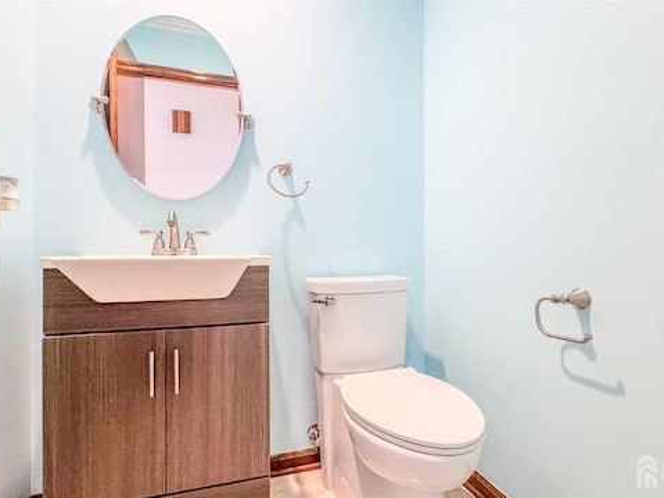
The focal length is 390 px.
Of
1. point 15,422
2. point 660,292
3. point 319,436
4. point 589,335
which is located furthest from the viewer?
point 319,436

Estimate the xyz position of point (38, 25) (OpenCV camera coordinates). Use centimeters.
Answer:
(-95, -72, 127)

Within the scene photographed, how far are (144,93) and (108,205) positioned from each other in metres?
0.42

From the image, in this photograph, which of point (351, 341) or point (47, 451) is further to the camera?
point (351, 341)

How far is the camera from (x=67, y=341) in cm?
96

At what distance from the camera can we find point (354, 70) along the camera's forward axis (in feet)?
5.32

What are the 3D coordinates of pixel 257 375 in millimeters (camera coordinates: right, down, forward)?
(-212, 359, 1104)

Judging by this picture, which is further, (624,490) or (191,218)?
(191,218)

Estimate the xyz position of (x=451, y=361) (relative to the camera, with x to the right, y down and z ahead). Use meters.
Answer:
(0.48, 0.45, 1.54)

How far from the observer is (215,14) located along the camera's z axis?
4.71 ft

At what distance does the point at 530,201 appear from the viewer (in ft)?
3.90

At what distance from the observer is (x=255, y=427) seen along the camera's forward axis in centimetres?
110

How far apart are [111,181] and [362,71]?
1.07 m

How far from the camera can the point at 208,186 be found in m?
1.43

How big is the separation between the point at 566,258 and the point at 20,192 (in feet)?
5.37

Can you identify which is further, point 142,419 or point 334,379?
point 334,379

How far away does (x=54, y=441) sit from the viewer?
96cm

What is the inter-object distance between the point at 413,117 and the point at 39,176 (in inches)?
56.4

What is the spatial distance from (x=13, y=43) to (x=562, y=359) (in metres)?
1.83

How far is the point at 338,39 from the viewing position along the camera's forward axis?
160 cm

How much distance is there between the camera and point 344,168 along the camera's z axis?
5.27 ft

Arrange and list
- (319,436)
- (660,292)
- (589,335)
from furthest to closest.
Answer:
(319,436), (589,335), (660,292)

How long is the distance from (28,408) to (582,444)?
1.66 metres
